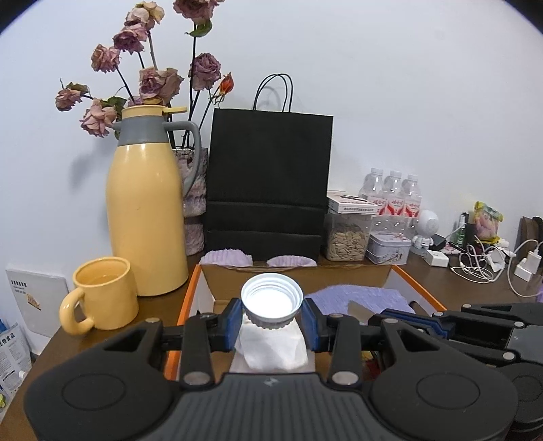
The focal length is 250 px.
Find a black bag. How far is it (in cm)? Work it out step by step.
Position in the image: (268, 159)
Endpoints: (208, 163), (328, 170)
Size in pixels = √((328 − 208)² + (170 − 163)²) = 120 px
Physical size ≈ 25.0 cm
Distance = focal length × physical size / size in pixels = 250 × 25.0 / 120 = 52.1 cm
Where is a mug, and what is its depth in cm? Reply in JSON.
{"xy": [106, 294], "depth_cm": 28.0}
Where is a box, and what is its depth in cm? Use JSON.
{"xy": [385, 248], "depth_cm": 56.4}
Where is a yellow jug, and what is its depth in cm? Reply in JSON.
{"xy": [146, 192], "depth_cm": 33.9}
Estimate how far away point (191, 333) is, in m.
0.086
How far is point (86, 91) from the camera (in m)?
0.355
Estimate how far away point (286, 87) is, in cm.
53.6
